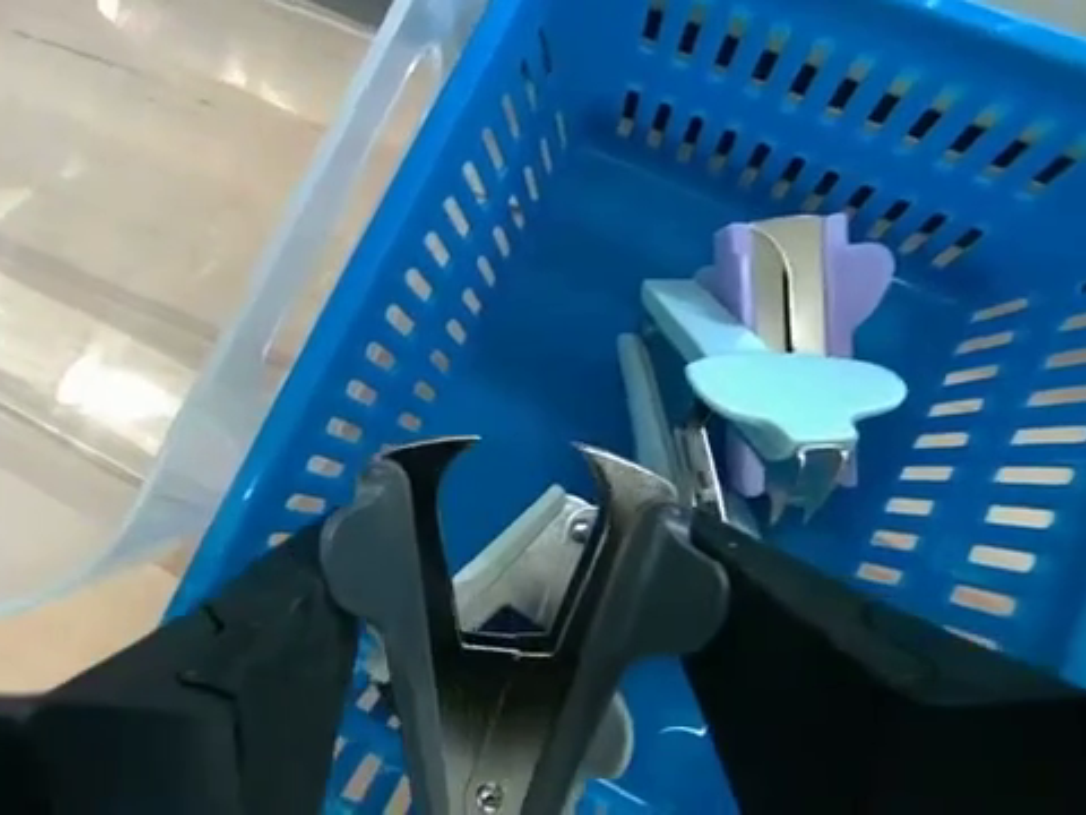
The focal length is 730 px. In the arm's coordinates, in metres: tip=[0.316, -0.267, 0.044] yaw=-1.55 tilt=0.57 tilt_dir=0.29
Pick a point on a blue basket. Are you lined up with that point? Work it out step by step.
Blue basket: at (648, 121)
Where the gripper would land: (536, 535)
Gap right in the image ≈ 0.025 m
Gap up in the image ≈ 0.084 m
Image right, in the arm's axes = (cos(yaw), sin(yaw)) = (cos(-1.55), sin(-1.55)) = (0.021, -1.000)
Image up, in the arm's axes = (-sin(yaw), cos(yaw)) = (1.000, 0.021)
Move = gap right × image right + gap up × image up = 0.025 × (0.021, -1.000) + 0.084 × (1.000, 0.021) = (0.085, -0.023) m
New position = tip + move = (0.316, -0.267) + (0.085, -0.023) = (0.401, -0.290) m
Distance to move = √(0.085² + (-0.023)²) = 0.088 m
Lined up (within 0.02 m)? 0.088 ≥ 0.02, so no
